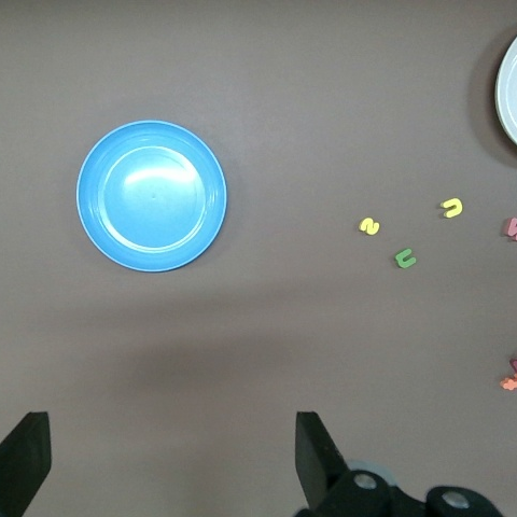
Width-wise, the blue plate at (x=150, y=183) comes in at 0.20 m.
